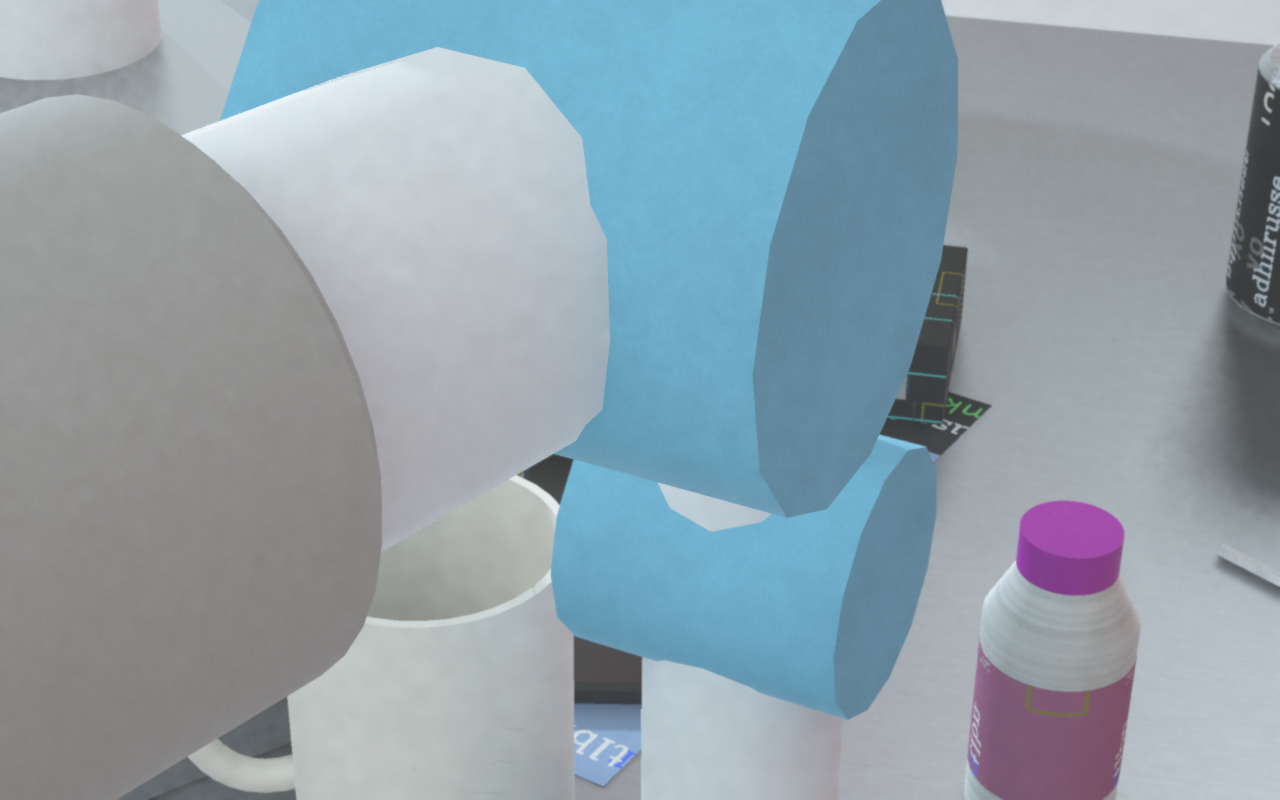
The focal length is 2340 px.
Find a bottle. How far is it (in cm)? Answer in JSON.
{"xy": [1055, 663], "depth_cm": 67.6}
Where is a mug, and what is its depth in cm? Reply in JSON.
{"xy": [440, 677], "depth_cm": 63.3}
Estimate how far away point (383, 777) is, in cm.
65.2
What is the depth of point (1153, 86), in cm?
121.4
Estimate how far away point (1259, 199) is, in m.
0.973
